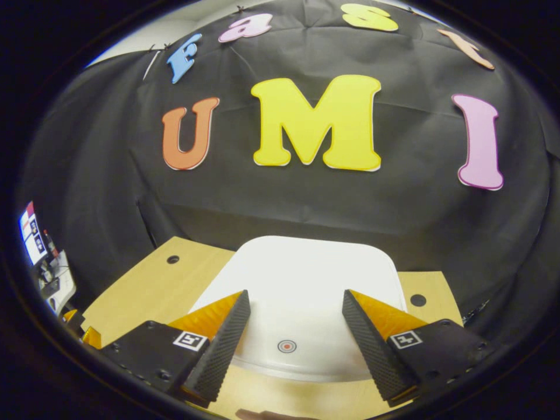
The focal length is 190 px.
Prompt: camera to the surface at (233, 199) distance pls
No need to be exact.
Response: Roughly 60 centimeters.

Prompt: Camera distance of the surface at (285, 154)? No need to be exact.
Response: Roughly 48 centimeters.

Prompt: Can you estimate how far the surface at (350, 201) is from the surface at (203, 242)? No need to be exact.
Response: Roughly 63 centimeters.

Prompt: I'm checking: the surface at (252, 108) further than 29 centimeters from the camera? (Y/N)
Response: Y.

